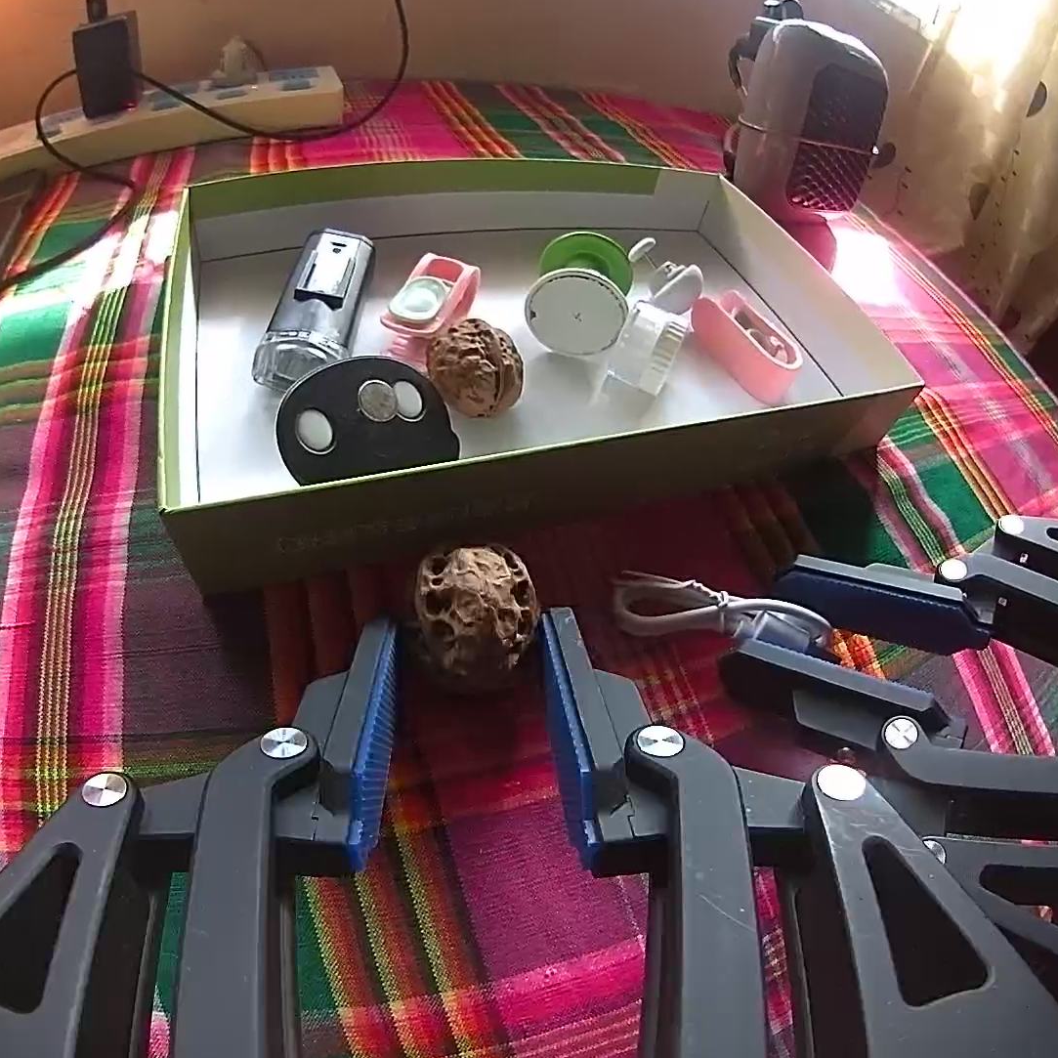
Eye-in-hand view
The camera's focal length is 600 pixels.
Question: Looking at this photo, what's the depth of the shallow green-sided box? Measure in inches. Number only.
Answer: 5

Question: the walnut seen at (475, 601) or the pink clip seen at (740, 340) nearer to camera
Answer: walnut

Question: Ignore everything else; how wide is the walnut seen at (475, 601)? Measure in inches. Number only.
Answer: 1

